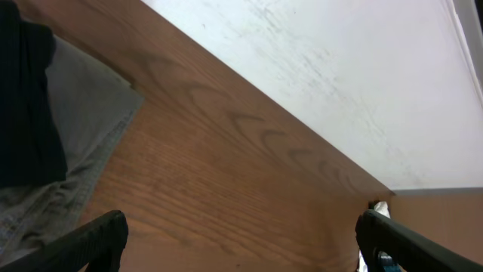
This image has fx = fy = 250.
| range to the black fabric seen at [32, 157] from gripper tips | 0.238 metres |
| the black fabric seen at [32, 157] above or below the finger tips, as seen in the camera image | above |
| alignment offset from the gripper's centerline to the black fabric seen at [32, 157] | 0.198 metres left, 0.046 metres down |
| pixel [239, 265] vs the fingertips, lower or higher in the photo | lower |
